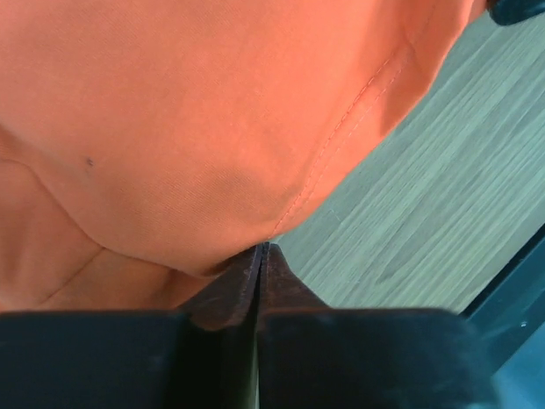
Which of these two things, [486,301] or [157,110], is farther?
[486,301]

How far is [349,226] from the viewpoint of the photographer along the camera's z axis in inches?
6.78

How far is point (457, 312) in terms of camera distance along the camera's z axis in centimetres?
26.1

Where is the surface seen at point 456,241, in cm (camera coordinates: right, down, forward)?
(11.9, 2.4, 21.8)

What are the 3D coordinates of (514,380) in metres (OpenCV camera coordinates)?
(0.279, 0.203, 0.384)

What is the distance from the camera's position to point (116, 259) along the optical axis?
99 mm

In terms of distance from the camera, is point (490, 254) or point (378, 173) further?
point (490, 254)

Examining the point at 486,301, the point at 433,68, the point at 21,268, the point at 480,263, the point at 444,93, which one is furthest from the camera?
the point at 486,301

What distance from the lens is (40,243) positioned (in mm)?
90

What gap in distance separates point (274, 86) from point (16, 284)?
89 millimetres

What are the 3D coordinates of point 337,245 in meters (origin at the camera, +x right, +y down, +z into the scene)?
(0.033, 0.021, 0.175)

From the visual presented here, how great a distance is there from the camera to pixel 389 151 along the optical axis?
0.531 feet

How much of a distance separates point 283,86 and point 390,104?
0.04 metres

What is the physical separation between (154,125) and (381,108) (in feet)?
0.27

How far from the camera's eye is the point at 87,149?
84 mm

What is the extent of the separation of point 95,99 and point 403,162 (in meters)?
0.14

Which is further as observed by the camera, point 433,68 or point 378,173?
point 378,173

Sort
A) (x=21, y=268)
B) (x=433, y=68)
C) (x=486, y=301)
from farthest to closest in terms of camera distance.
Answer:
(x=486, y=301) → (x=433, y=68) → (x=21, y=268)

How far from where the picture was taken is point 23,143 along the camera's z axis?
0.08 metres

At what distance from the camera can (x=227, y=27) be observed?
0.302 ft

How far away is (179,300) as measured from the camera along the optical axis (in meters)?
0.12

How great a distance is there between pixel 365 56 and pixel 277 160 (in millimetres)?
46

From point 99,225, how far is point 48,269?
17 millimetres
